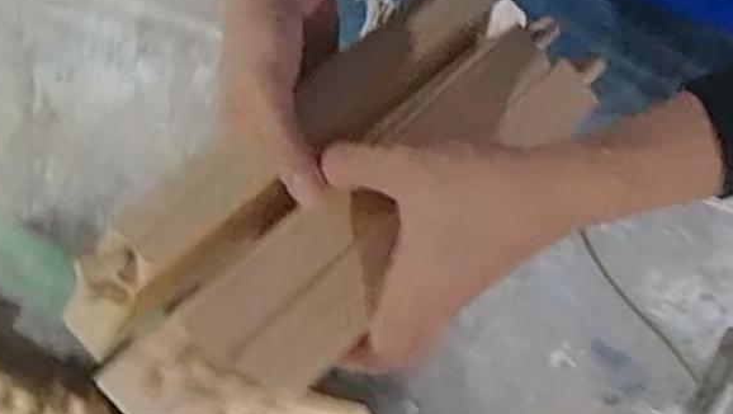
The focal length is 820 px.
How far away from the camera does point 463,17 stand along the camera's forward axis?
0.439 m

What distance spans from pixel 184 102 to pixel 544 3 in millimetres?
939

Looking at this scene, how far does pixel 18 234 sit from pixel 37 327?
0.505 ft

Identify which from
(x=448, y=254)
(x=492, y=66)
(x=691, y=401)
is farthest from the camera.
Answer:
(x=691, y=401)

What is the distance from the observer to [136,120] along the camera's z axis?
1.409m

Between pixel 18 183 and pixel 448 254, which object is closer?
pixel 448 254

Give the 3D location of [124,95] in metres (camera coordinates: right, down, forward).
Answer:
(-0.420, -0.193, 1.419)

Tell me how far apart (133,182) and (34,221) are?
0.171 m

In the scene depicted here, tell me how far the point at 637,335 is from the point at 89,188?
3.087 ft

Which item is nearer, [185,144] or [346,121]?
[346,121]

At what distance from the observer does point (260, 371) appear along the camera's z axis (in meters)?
0.361

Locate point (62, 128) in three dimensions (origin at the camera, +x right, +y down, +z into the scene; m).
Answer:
(-0.522, -0.134, 1.402)

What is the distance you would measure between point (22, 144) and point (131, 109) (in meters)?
0.191

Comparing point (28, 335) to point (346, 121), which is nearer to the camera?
point (346, 121)

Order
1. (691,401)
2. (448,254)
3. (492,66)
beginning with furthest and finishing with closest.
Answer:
(691,401) > (492,66) > (448,254)

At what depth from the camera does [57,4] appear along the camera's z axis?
4.797 ft

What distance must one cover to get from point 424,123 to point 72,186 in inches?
42.21

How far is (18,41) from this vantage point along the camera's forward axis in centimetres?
144.5

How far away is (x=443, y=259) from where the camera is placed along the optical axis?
1.196 ft

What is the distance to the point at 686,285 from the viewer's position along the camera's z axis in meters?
1.350

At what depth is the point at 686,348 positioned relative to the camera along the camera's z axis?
1.338 metres

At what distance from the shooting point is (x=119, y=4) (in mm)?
1454

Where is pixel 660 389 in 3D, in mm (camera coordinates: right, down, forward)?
(470, 292, 1323)
